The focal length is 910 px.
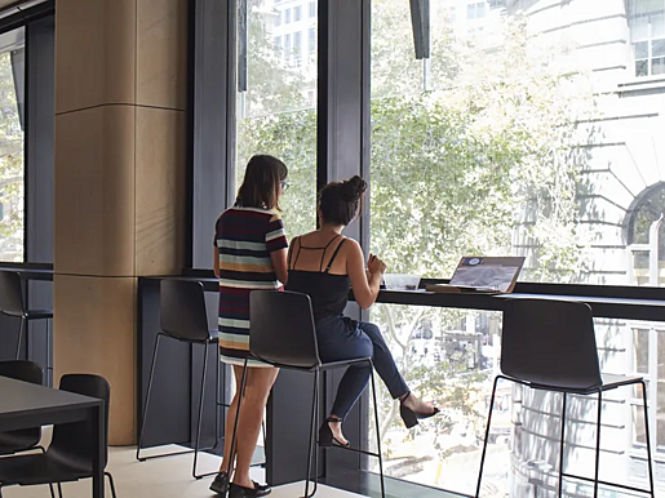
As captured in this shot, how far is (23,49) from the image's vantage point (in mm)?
7159

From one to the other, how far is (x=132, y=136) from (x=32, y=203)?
1955 millimetres

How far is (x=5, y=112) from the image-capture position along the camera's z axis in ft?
24.3

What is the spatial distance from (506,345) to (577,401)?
0.81m

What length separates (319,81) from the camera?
15.2 ft

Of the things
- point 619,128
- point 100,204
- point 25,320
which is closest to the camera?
point 619,128

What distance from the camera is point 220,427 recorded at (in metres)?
5.51

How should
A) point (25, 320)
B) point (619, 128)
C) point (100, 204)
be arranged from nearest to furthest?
point (619, 128) < point (100, 204) < point (25, 320)

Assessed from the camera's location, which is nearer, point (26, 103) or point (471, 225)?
point (471, 225)

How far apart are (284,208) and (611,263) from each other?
6.52 feet

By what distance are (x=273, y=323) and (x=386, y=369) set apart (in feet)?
1.86

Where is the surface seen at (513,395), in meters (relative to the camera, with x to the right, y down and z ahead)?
(0.81, 0.66, 4.10)

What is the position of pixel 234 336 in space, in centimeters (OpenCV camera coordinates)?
(-45, 40, 416)

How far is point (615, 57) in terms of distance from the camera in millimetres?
3761

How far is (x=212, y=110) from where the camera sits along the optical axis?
564 cm

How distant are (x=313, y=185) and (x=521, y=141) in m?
1.30

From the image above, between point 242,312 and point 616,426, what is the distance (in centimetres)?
169

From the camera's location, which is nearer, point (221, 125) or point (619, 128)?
point (619, 128)

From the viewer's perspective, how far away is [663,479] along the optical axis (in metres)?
3.65

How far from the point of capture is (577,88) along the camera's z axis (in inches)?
152

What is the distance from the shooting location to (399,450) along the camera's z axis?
451 cm

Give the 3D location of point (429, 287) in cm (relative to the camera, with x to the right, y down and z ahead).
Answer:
(40, 16, 379)

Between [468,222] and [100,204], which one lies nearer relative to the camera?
[468,222]
